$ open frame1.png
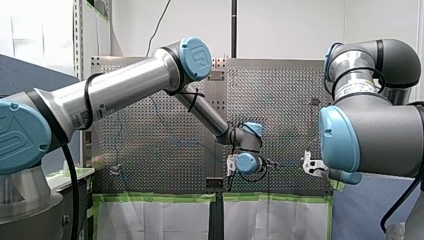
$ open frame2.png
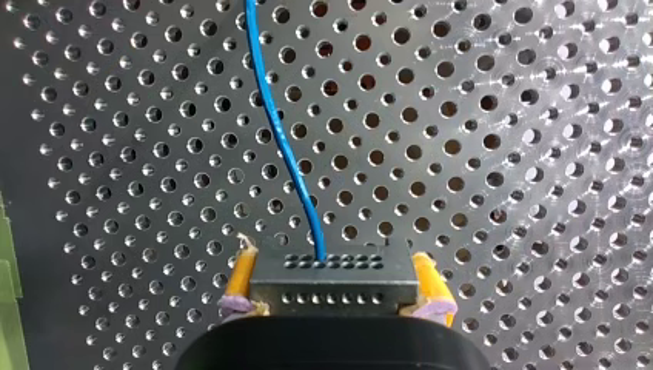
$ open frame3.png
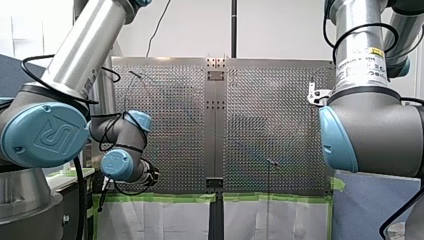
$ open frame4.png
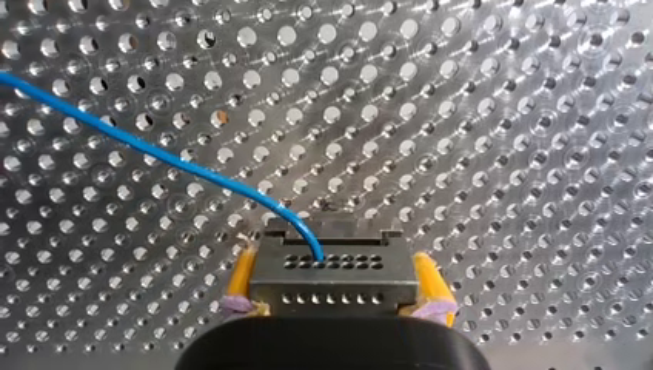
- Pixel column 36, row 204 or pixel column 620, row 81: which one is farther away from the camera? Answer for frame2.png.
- Pixel column 36, row 204 lies farther out.
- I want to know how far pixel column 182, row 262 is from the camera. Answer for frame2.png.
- About 27.3 cm from the camera.
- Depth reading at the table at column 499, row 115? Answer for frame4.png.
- The table at column 499, row 115 sits about 25.4 cm away.
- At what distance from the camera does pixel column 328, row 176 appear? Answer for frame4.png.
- That's 26.9 cm.
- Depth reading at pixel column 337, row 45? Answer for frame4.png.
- Pixel column 337, row 45 sits about 24.1 cm away.
